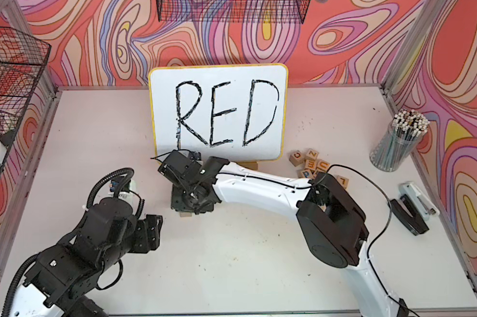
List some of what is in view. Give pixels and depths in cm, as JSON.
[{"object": "cup of pencils", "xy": [408, 127], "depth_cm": 88.7}]
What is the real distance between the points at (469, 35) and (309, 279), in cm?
71.1
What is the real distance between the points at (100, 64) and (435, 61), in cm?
103.8
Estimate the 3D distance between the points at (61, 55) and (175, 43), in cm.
38.0
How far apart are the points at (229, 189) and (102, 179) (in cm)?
22.2
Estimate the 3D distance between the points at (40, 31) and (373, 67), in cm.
109.9
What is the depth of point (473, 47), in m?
0.870
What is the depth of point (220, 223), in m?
0.917
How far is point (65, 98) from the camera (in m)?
1.219
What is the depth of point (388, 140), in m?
0.947
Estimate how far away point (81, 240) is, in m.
0.557
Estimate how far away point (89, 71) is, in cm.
121.4
